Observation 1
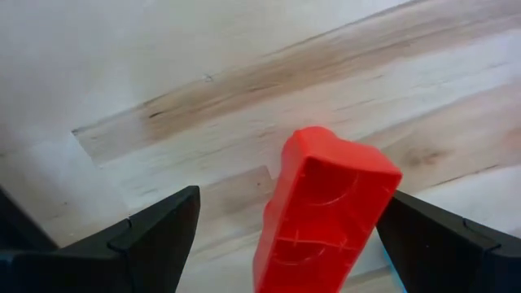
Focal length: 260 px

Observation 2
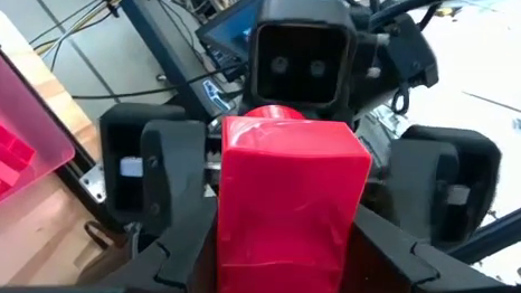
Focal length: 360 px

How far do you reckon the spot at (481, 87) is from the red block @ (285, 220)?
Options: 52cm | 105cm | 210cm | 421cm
421cm
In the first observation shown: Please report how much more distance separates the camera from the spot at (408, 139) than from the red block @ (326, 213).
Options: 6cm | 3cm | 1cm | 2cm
3cm
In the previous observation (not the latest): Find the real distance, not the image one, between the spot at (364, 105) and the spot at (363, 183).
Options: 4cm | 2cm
4cm
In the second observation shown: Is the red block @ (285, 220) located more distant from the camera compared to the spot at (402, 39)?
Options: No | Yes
No
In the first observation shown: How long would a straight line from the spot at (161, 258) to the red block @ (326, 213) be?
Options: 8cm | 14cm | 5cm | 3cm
5cm
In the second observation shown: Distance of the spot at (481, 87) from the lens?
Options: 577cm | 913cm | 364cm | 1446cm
364cm
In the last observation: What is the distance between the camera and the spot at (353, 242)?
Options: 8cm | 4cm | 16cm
8cm
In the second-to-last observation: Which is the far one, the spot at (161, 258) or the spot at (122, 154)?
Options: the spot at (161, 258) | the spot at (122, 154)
the spot at (122, 154)
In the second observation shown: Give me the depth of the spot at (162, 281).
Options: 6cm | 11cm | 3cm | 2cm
6cm
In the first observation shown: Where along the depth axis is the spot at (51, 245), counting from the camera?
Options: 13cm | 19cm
13cm
